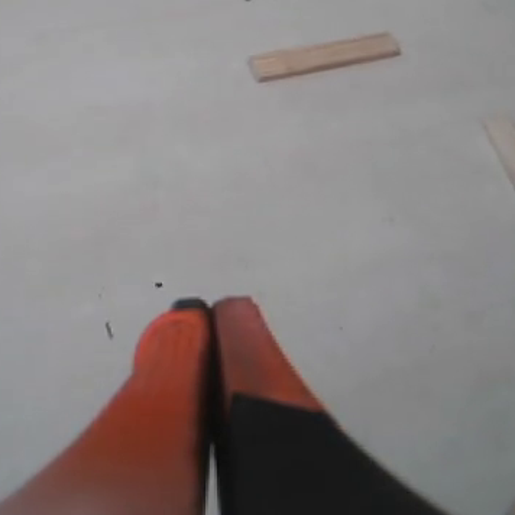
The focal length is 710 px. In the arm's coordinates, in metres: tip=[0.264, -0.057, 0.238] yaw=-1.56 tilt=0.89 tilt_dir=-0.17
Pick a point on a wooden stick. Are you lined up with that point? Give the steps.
Wooden stick: pixel (314, 58)
Going straight down, the gripper lands at: (90, 488)
Offset right in the image ≈ 0.128 m
Offset up in the image ≈ 0.269 m
Image right, in the arm's axes = (cos(yaw), sin(yaw)) = (cos(-1.56), sin(-1.56)) = (0.011, -1.000)
Image up, in the arm's axes = (-sin(yaw), cos(yaw)) = (1.000, 0.011)
Move = offset right × image right + offset up × image up = 0.128 × (0.011, -1.000) + 0.269 × (1.000, 0.011) = (0.270, -0.125) m
Target = tip + move = (0.264, -0.057) + (0.270, -0.125) = (0.534, -0.182) m
Distance to move = √(0.270² + (-0.125)²) = 0.298 m
Lined up (within 0.02 m)? 0.298 ≥ 0.02, so no
